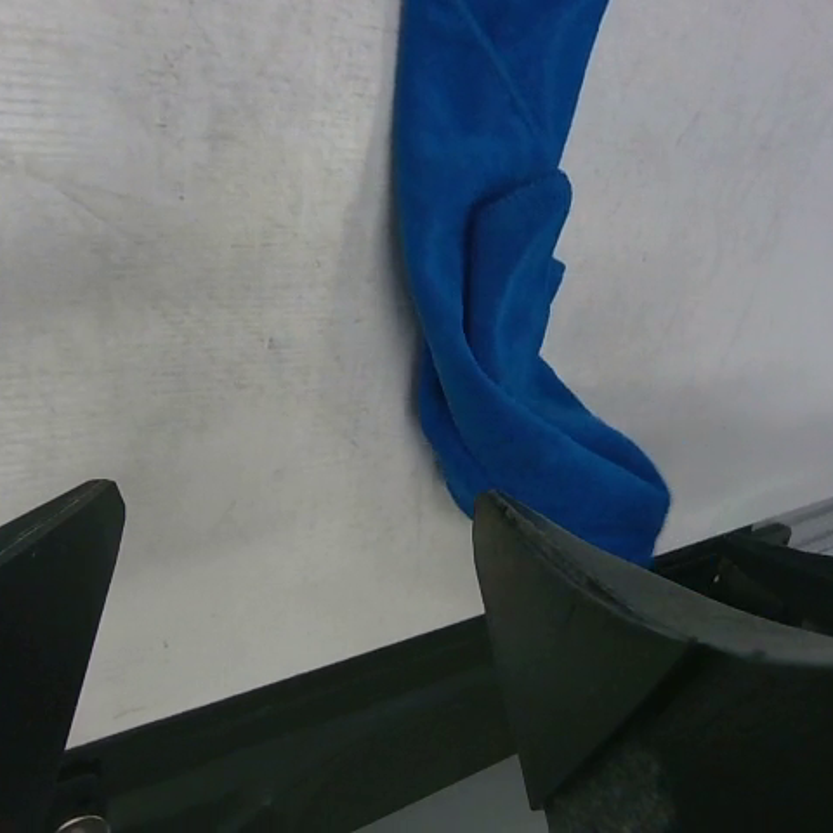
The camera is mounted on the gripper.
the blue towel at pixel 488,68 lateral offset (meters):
right 0.075
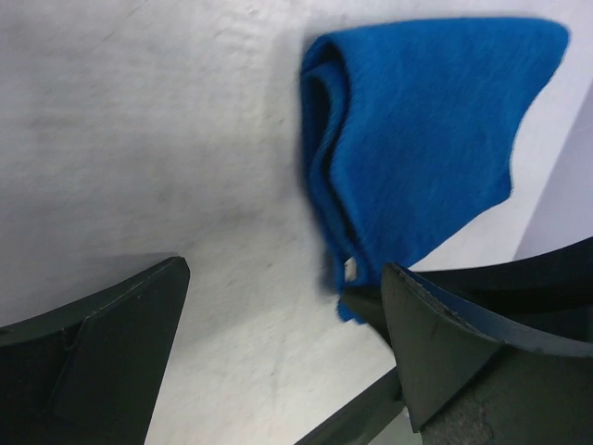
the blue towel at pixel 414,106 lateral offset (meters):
right 0.069
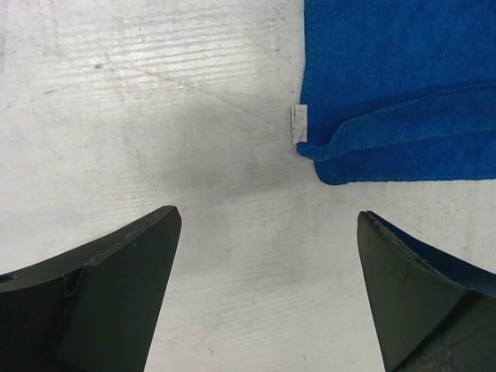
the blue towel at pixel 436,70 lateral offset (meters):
right 0.109
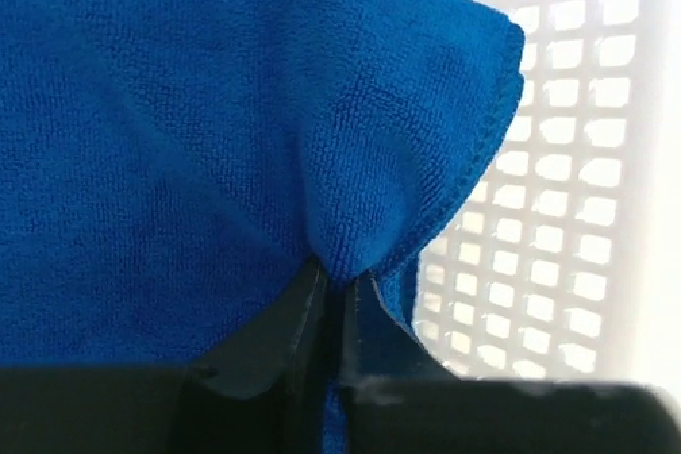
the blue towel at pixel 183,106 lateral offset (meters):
left 0.042
